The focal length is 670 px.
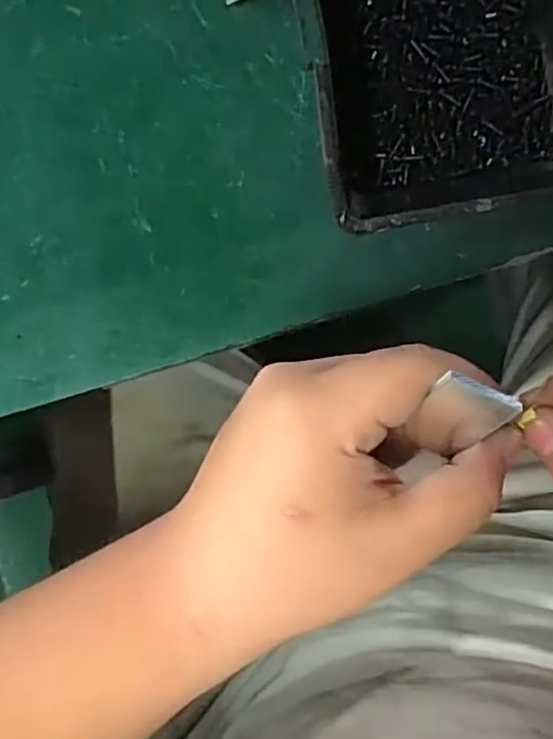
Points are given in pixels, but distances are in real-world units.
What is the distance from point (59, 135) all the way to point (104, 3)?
6.6 centimetres

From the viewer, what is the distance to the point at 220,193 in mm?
310

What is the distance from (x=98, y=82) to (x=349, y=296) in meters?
0.153

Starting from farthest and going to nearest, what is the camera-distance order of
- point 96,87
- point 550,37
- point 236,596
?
1. point 96,87
2. point 550,37
3. point 236,596

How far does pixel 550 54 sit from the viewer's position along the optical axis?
0.933 feet

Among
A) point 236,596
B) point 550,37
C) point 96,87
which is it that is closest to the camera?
point 236,596

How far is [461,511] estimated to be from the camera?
20.3cm

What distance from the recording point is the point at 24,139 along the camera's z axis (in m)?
0.317

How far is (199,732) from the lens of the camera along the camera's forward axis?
38.9 centimetres

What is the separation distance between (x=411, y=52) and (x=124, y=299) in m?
0.169

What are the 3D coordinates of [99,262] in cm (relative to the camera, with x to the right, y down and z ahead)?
(-8.0, -4.9, 31.3)

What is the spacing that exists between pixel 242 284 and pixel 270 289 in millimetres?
13

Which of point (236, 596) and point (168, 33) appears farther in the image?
point (168, 33)

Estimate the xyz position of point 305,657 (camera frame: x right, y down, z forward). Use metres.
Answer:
(0.015, 0.146, 0.346)

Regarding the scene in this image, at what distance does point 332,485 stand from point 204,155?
18.2 cm

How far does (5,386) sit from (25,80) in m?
0.142

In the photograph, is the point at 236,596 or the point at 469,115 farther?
the point at 469,115

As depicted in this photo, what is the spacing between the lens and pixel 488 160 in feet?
0.941

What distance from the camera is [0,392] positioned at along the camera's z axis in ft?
1.031

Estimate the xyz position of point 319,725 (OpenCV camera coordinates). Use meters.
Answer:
(0.019, 0.153, 0.294)

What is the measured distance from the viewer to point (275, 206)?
30.6cm

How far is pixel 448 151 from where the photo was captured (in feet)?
0.944

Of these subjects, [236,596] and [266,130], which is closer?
[236,596]
